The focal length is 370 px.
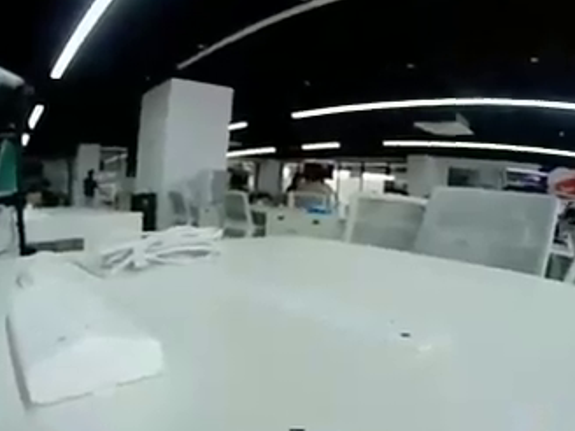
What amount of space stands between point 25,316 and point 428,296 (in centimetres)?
47.6

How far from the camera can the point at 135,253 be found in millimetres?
547

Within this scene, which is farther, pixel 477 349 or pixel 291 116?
pixel 291 116

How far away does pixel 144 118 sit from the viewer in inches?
197.04

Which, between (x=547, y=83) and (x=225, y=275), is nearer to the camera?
(x=225, y=275)

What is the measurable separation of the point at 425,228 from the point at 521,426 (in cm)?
103.0

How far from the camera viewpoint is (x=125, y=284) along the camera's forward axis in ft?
1.508

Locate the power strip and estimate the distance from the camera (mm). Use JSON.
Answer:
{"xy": [72, 342], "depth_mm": 179}

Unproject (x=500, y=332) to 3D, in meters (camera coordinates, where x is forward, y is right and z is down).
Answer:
(0.331, 0.226, 0.115)

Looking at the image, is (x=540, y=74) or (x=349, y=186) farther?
(x=349, y=186)

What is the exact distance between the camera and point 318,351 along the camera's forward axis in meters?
0.276

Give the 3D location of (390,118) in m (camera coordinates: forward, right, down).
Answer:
(4.795, 1.349, -1.359)

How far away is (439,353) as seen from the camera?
0.275 m

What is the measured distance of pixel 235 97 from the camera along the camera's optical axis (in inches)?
214.33

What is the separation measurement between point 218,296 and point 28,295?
0.220 meters

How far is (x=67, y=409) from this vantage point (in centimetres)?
16.4

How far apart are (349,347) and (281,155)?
16.928 ft

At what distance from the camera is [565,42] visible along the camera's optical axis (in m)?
2.516
